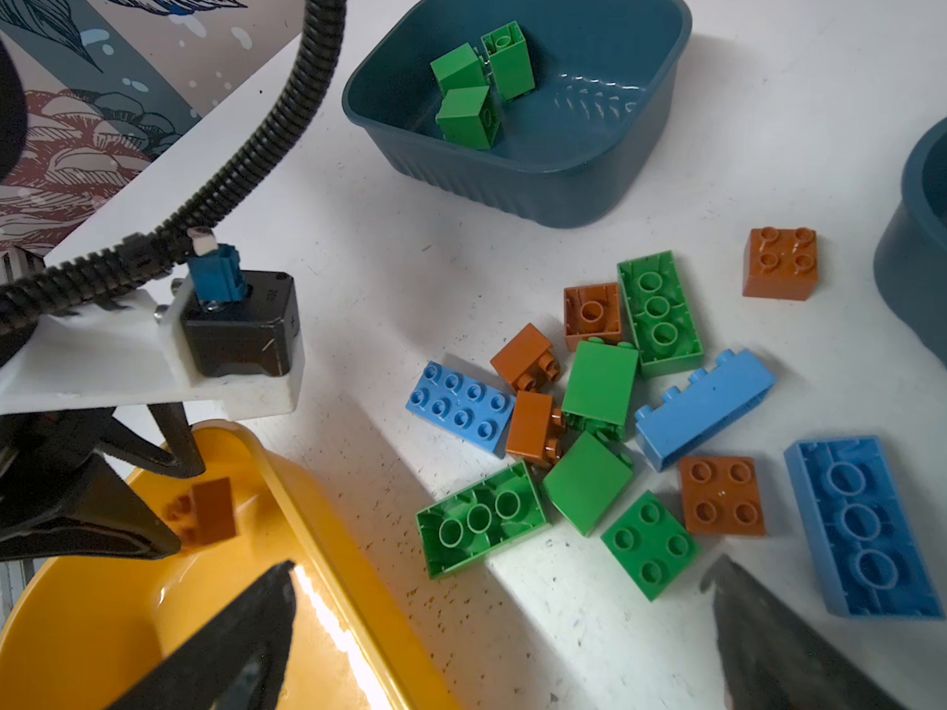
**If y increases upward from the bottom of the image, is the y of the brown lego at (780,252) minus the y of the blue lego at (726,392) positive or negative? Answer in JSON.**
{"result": "positive"}

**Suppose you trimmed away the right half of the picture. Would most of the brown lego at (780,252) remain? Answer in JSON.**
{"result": "no"}

